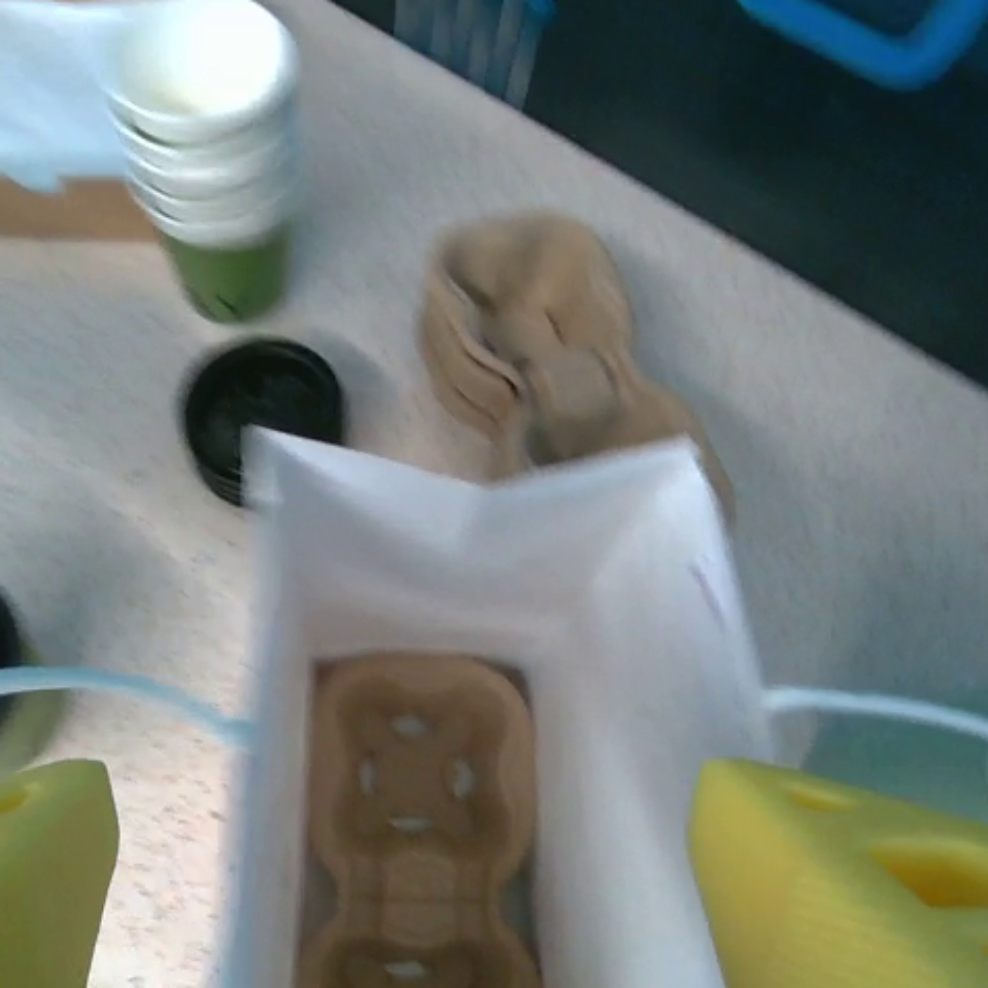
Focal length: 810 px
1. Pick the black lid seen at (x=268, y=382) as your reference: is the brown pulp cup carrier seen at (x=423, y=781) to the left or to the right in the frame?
Right
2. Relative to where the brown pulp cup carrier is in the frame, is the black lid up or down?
Up
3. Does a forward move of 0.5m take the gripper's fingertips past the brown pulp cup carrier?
Yep
